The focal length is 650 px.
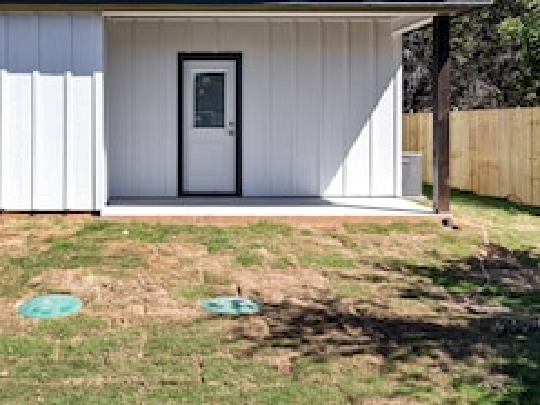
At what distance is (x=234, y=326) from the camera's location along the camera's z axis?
4.62 meters

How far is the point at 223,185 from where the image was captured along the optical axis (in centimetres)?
969

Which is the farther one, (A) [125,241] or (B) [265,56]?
(B) [265,56]

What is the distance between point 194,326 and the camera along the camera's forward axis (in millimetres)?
4581

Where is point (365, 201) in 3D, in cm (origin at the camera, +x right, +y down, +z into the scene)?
(126, -6, 972)

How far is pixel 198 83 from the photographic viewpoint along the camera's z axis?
369 inches

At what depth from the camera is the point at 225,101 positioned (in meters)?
9.48

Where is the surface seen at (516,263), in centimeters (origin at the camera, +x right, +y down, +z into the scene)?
(226, 53, 694)

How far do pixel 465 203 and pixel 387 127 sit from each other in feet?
6.09

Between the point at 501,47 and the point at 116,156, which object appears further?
the point at 501,47

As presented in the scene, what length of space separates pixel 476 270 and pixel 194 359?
3484 mm

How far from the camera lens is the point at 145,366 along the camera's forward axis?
3829 mm

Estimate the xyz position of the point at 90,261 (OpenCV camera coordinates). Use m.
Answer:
(-1.72, 0.56, 6.10)

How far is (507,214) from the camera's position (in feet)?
32.5

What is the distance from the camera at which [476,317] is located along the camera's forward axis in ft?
16.8

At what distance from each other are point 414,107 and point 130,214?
16.8 metres

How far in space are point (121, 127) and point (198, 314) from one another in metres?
5.02

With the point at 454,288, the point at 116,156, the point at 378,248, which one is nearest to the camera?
the point at 454,288

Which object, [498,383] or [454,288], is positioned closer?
[498,383]

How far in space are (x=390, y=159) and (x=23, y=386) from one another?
756cm

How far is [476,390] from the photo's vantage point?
3.79m

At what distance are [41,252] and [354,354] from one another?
352 cm

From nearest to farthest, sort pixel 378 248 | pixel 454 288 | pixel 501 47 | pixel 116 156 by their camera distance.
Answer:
pixel 454 288 < pixel 378 248 < pixel 116 156 < pixel 501 47
